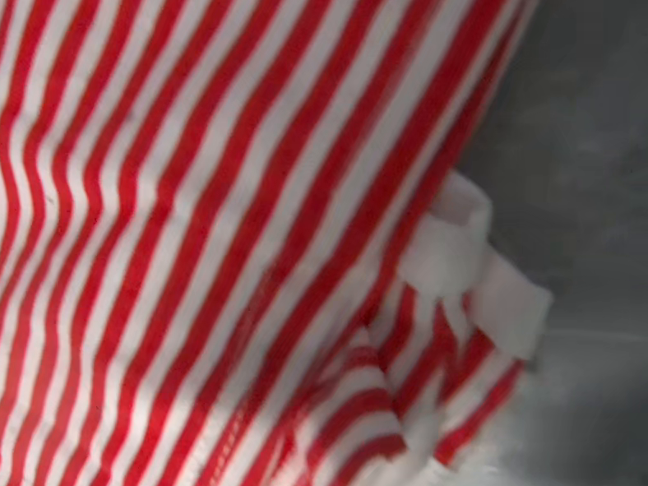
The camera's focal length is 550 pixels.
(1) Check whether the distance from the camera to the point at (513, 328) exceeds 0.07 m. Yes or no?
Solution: yes
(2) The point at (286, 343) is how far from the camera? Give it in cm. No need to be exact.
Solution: Roughly 12 cm.
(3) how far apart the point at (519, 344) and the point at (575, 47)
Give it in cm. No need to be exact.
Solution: Estimated: 5 cm.
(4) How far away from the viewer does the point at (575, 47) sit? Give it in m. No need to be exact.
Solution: The depth is 0.11 m.
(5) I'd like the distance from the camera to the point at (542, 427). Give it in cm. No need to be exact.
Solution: Around 12 cm.
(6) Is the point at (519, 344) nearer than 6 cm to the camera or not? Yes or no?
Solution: no
